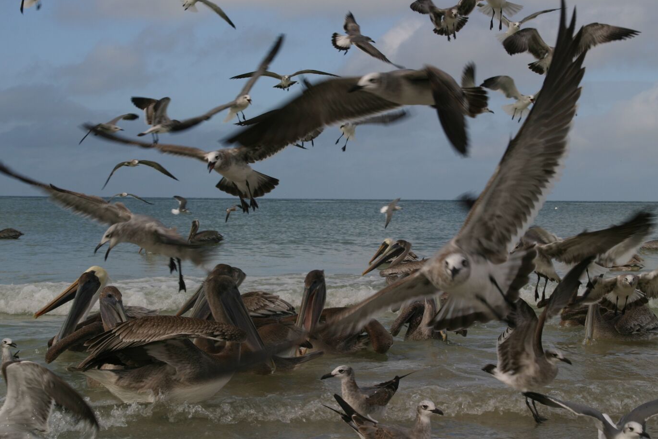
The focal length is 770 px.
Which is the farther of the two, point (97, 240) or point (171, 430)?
point (97, 240)

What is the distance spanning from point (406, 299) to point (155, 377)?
73.4 inches

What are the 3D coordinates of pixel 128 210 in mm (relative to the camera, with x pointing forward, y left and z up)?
(7761, 2013, 90)

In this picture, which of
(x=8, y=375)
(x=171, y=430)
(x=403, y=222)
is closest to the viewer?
(x=8, y=375)

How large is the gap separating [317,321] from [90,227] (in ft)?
82.5

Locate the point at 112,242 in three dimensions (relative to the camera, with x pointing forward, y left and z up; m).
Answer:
(7.43, 2.08, -0.22)

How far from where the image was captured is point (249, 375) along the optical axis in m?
6.75

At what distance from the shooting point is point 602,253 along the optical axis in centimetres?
657

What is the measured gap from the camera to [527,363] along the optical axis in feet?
17.7

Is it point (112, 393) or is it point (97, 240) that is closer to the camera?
point (112, 393)

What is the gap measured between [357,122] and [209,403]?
2652 millimetres

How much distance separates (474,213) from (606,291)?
409cm

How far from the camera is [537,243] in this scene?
820cm

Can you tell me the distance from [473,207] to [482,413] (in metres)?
1.85

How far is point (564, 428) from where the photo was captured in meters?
5.31

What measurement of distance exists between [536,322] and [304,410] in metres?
1.78

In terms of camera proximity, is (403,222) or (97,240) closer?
(97,240)

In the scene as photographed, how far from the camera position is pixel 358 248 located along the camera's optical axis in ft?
70.0

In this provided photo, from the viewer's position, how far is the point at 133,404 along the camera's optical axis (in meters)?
5.56

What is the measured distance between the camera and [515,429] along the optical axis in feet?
17.4

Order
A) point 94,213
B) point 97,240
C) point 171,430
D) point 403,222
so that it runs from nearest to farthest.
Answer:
point 171,430
point 94,213
point 97,240
point 403,222

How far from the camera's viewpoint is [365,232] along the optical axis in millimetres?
29687

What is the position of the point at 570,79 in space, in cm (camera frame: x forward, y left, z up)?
(437, -138, 80)
